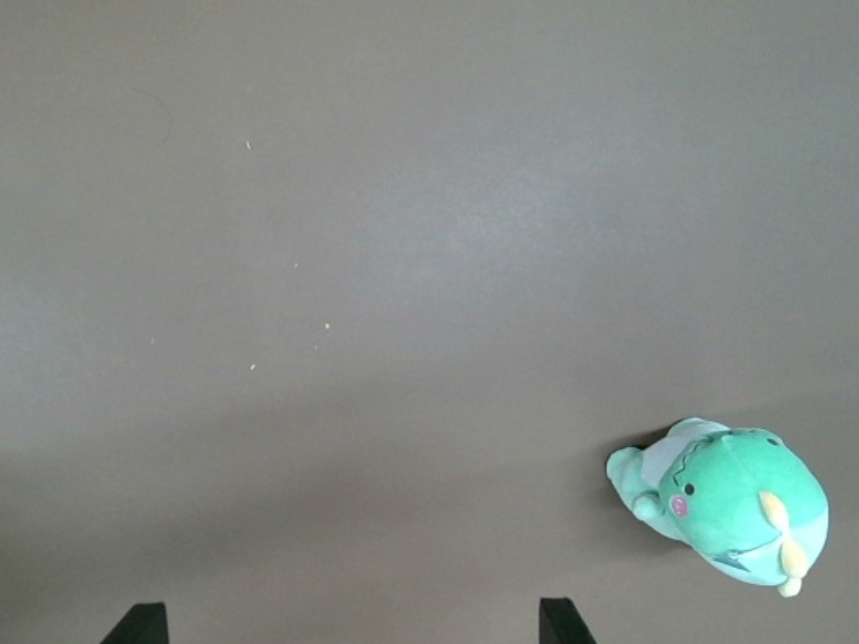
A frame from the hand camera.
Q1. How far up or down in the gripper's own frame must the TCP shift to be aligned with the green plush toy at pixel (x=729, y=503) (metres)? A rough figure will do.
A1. Down 0.05 m

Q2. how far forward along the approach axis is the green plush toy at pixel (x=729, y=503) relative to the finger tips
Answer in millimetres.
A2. 254 mm

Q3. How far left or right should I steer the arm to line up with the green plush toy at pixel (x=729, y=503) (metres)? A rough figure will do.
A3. Right 0.24 m

